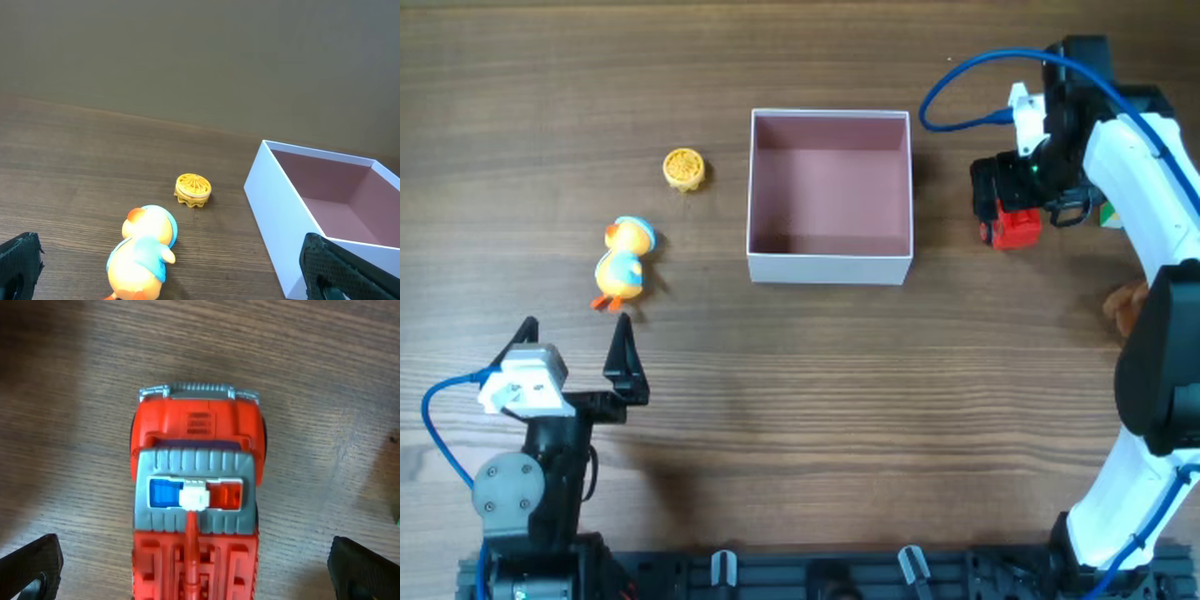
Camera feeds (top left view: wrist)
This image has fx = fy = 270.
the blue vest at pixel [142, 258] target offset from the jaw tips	2.4 cm to the left, 11.5 cm down, 9.8 cm forward
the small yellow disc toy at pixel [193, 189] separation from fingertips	28.7 cm
